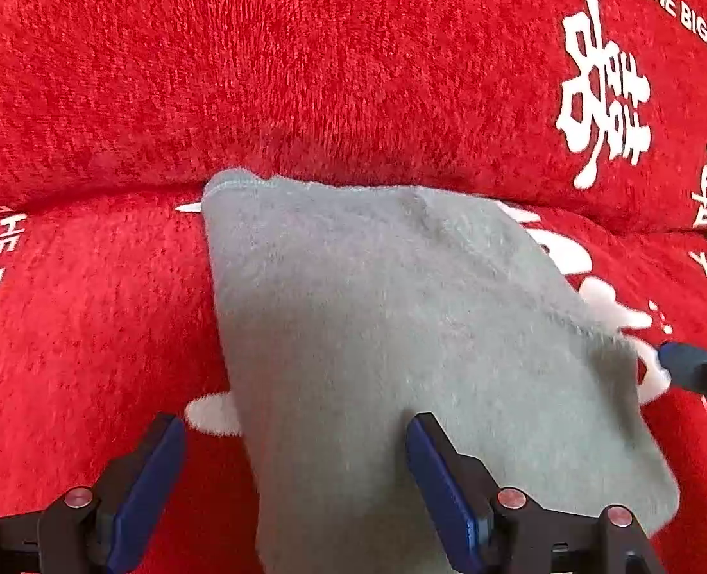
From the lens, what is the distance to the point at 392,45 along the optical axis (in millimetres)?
231

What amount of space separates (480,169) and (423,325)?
21.1cm

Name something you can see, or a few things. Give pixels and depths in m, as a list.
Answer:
- grey garment (414, 378): 0.150 m
- red sofa cover (292, 37): 0.214 m

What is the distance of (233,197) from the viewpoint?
0.257m

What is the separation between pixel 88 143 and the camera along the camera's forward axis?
0.695 ft

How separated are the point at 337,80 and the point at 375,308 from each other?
0.527 ft

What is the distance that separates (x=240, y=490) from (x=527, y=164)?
1.113ft

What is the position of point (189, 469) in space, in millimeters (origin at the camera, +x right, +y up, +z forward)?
(-71, -82, 152)

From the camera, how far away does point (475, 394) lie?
15.1 cm

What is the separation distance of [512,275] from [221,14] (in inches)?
9.33

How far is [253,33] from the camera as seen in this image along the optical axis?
0.206 meters

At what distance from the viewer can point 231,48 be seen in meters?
0.208

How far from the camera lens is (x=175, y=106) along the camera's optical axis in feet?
0.716

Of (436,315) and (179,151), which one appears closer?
(436,315)

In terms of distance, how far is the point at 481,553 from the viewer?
0.215 ft

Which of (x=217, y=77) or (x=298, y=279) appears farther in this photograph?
(x=217, y=77)

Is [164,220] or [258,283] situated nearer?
[258,283]

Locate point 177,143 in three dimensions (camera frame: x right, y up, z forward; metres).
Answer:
(-0.116, 0.101, 0.238)
